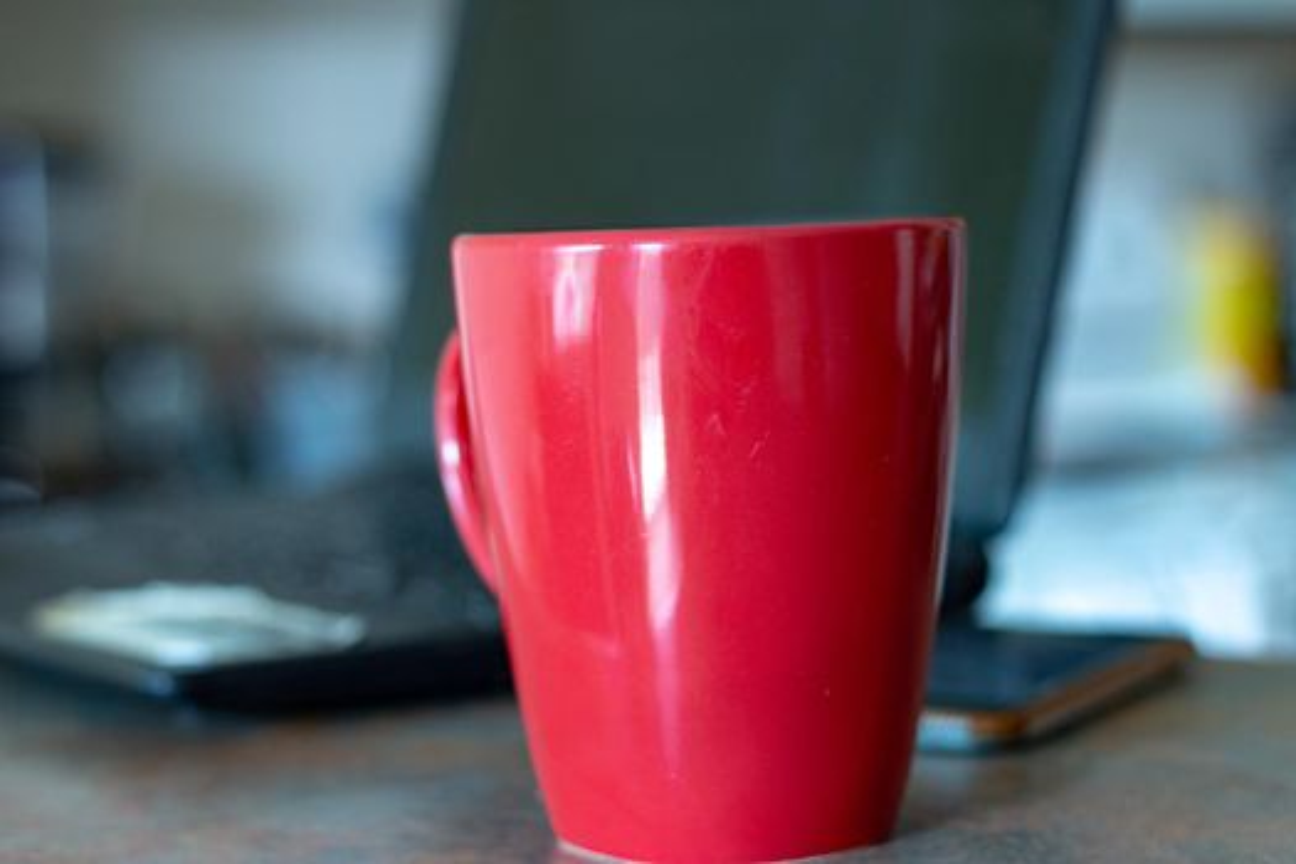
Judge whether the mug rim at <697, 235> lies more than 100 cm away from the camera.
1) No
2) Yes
1
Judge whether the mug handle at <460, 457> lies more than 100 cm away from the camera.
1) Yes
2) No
2
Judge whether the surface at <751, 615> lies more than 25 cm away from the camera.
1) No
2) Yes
2
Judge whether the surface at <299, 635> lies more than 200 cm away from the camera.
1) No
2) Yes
1
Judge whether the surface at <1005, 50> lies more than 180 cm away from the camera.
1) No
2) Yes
1
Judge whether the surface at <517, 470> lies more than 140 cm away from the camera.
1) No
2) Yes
1
